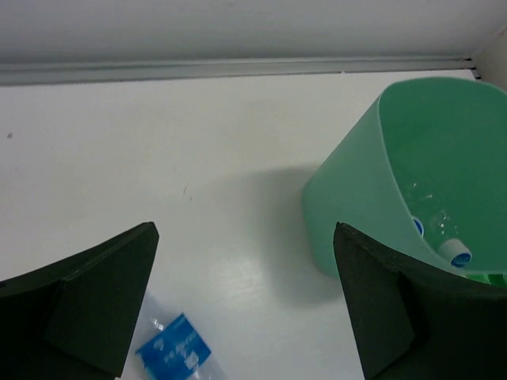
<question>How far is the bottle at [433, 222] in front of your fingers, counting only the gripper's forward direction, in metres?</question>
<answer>0.185 m.</answer>
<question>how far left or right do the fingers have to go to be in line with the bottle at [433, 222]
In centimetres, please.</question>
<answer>Right: 28.2 cm.</answer>
